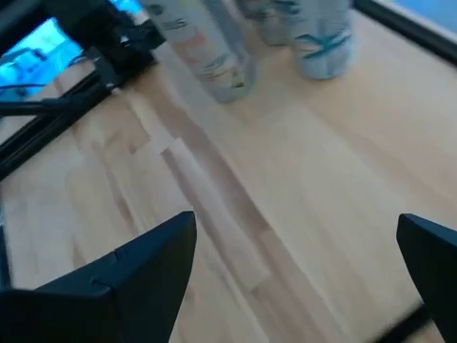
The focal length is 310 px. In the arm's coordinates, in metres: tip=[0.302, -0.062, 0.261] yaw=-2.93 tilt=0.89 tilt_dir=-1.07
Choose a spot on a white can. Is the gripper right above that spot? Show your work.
White can: pixel (205, 42)
Where the gripper would land: (350, 276)
Gap right in the image ≈ -0.085 m
Gap up in the image ≈ 0.171 m
Image right, in the arm's axes = (cos(yaw), sin(yaw)) = (cos(-2.93), sin(-2.93)) = (-0.978, -0.210)
Image up, in the arm's axes = (-sin(yaw), cos(yaw)) = (0.210, -0.978)
Move = gap right * image right + gap up * image up = -0.085 * (-0.978, -0.210) + 0.171 * (0.210, -0.978) = (0.119, -0.149) m
Target = tip + move = (0.302, -0.062) + (0.119, -0.149) = (0.421, -0.211) m
Distance to move = sqrt(0.119^2 + (-0.149)^2) = 0.191 m
Lined up (within 0.02 m)? 0.191 >= 0.02, so no
